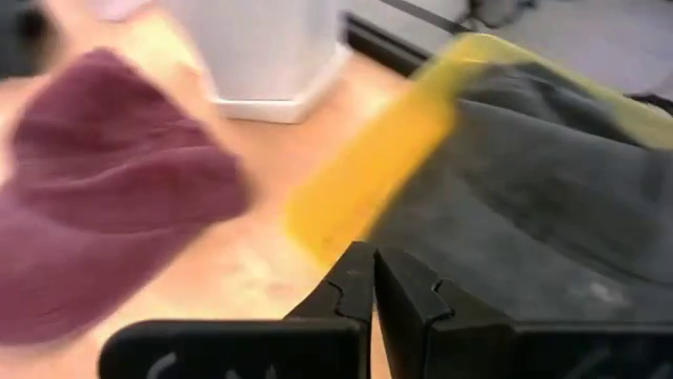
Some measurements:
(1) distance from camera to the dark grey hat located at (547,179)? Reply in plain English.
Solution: The distance between the lens and the dark grey hat located at (547,179) is 19.9 centimetres.
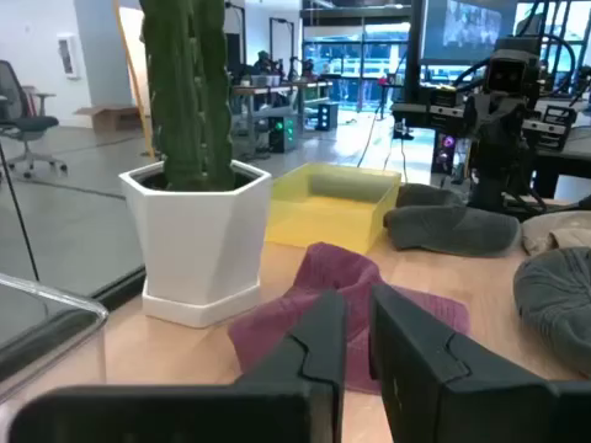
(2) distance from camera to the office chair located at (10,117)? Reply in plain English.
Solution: The distance between the lens and the office chair located at (10,117) is 397.9 centimetres.
